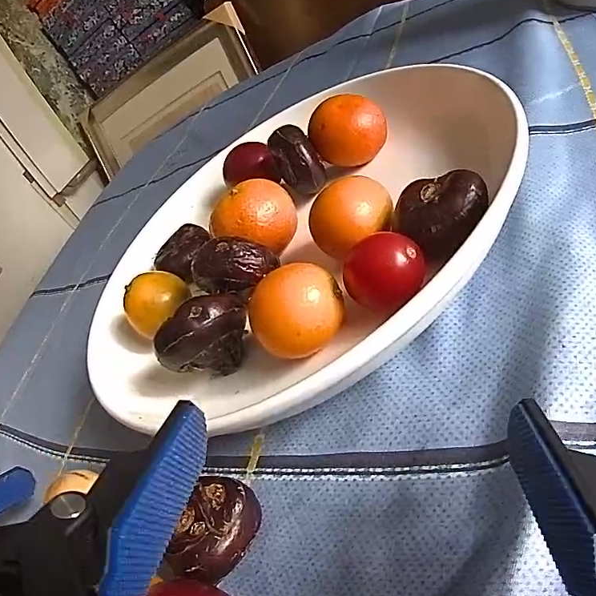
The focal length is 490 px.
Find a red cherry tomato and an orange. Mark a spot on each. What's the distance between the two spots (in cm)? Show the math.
Red cherry tomato: at (384, 269), depth ≈ 17.5 cm
Orange: at (295, 305), depth ≈ 17.8 cm
Difference in the image plane ≈ 3.4 cm
Depth difference = 17.8 − 17.5 = 0.3 cm
Straight-line distance = √(difference in the image plane² + depth difference²) = √(3.4² + 0.3²) = 3.4 cm
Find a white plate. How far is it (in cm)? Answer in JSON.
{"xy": [451, 117], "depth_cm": 26.1}
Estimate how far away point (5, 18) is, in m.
1.14
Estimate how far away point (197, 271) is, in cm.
22.5
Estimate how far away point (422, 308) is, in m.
0.15
